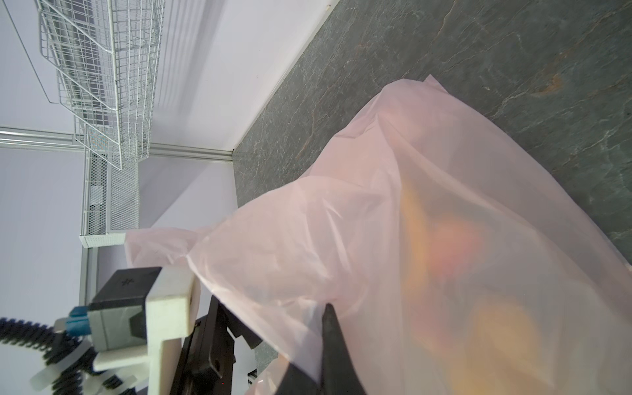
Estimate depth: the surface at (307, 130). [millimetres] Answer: It's 450 mm away.
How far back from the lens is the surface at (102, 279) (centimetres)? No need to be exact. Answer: 60 cm or so.
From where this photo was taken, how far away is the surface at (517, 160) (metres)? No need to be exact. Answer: 0.21 m or so.
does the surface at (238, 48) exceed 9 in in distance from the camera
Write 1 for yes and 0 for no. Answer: 1
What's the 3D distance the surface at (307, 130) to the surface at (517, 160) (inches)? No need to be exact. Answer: Best guess: 13 in.
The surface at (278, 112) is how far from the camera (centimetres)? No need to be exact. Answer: 54 cm from the camera.
